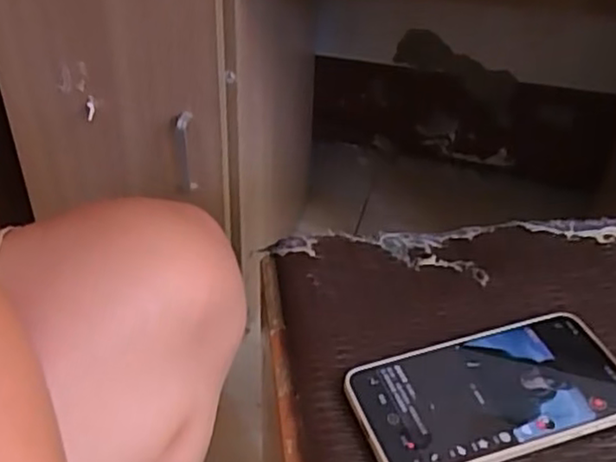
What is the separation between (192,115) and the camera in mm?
758

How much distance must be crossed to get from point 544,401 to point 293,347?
157 millimetres

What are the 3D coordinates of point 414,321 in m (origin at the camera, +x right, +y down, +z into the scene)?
(0.071, 0.060, 0.463)

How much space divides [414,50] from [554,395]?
0.975m

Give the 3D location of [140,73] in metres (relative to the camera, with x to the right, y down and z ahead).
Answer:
(-0.186, -0.175, 0.740)

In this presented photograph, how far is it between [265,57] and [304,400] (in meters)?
0.645

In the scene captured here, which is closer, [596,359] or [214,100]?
[596,359]

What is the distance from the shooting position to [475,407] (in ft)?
1.342

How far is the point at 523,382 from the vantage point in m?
0.423

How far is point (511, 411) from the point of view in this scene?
1.336 feet

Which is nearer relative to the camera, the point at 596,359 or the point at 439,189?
the point at 596,359

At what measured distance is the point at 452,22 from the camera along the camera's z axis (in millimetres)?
1184

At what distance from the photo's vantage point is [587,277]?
507 millimetres

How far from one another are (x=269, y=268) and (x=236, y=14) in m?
0.339

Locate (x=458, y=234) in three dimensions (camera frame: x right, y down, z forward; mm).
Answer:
(119, 2, 553)

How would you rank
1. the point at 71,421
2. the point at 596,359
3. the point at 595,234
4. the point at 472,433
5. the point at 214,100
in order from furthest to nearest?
the point at 214,100 > the point at 595,234 > the point at 596,359 > the point at 472,433 > the point at 71,421

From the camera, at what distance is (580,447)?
15.91 inches

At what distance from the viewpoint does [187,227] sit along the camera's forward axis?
0.375 meters

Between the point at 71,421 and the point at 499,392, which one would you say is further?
the point at 499,392

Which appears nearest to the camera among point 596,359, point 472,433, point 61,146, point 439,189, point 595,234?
point 472,433

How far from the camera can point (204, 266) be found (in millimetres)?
375

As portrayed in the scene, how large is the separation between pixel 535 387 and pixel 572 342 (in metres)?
0.050

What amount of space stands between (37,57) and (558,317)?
2.064ft
